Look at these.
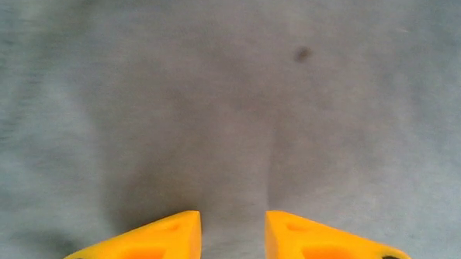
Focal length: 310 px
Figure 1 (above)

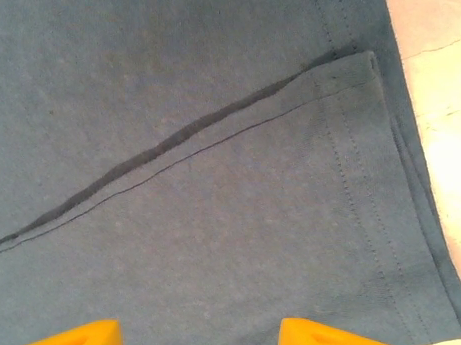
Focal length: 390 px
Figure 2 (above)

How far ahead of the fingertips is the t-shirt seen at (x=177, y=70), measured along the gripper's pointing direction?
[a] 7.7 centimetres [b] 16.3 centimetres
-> a
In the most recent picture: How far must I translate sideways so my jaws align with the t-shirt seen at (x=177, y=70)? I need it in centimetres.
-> left by 0.7 centimetres
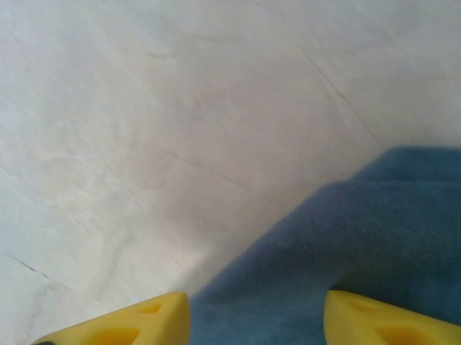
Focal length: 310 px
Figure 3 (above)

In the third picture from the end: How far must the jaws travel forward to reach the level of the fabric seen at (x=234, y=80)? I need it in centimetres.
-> 1.2 centimetres
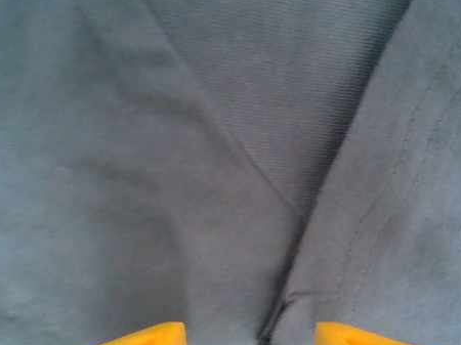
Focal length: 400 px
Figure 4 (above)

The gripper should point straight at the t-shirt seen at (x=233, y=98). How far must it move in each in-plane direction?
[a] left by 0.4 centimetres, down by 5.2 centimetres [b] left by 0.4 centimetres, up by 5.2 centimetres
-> b
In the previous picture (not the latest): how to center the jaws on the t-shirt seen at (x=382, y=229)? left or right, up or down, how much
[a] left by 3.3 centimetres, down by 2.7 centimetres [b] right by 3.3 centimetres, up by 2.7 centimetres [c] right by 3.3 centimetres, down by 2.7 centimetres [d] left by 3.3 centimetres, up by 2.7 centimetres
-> b
